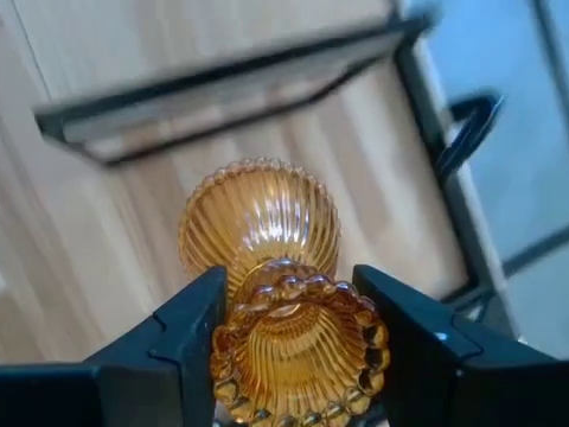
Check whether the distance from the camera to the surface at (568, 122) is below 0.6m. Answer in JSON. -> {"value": false}
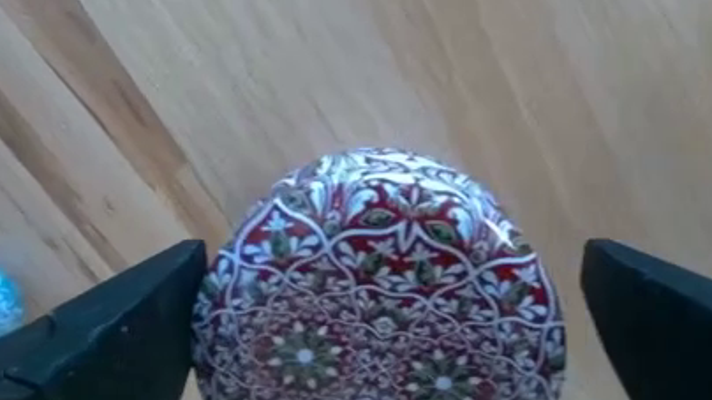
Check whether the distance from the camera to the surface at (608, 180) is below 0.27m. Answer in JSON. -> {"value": true}
